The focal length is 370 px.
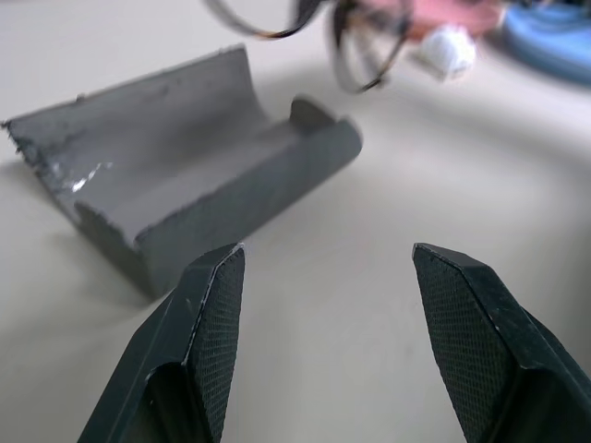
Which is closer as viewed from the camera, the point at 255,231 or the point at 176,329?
the point at 176,329

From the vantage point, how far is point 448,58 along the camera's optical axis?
1.177 ft

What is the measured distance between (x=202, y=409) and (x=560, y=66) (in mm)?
491

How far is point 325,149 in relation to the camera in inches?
8.73

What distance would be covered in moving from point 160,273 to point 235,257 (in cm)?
7.1

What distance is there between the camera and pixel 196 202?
15.7cm

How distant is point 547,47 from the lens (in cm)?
38.8

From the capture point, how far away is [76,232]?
176 mm

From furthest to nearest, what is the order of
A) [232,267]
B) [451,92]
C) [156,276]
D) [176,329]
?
[451,92] > [156,276] > [232,267] > [176,329]

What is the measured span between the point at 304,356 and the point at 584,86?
44.7 centimetres

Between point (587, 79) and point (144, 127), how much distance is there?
45.3 centimetres

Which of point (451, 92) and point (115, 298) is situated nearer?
point (115, 298)

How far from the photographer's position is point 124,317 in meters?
0.150

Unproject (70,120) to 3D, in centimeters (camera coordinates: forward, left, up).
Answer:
(19.1, 11.9, 5.5)

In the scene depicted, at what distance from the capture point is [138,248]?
14.0 centimetres

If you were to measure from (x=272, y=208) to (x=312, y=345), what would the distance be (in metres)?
0.080

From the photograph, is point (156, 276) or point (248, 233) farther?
point (248, 233)

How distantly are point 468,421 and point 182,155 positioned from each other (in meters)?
0.199

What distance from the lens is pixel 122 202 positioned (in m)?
0.189

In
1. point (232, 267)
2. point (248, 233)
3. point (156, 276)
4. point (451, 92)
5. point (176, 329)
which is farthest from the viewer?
point (451, 92)

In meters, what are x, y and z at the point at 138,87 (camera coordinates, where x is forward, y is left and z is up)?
(0.214, 0.092, 0.081)

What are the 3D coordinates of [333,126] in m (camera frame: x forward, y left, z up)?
(0.220, -0.024, 0.059)

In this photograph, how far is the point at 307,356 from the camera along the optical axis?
14.6 centimetres
